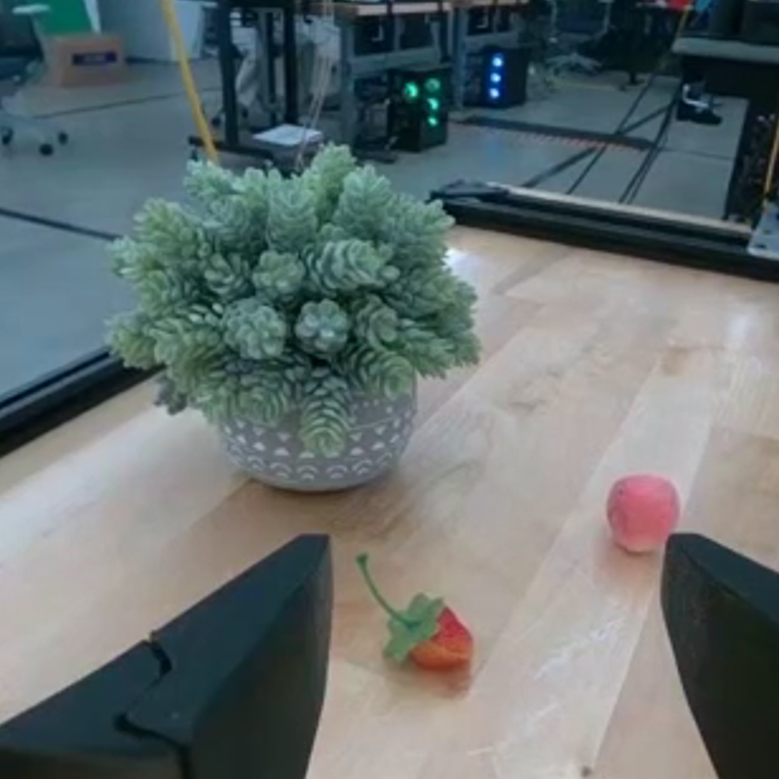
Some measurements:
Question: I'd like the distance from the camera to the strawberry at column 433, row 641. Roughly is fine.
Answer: 0.28 metres.

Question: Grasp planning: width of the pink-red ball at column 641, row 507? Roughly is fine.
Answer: 0.03 metres

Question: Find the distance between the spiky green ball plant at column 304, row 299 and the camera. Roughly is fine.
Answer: Its depth is about 0.31 metres.

